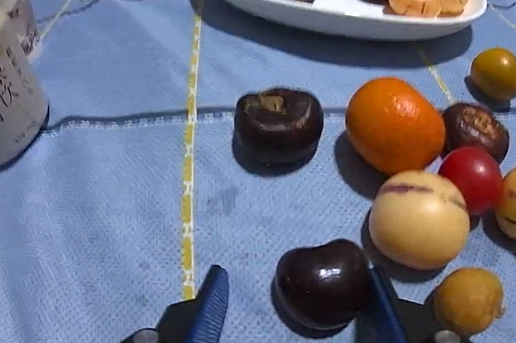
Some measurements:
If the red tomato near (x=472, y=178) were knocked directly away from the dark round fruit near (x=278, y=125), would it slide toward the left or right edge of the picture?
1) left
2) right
2)
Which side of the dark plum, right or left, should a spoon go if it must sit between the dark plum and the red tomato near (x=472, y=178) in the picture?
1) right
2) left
1)
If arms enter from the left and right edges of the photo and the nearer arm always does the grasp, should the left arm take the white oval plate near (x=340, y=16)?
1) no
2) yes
1)
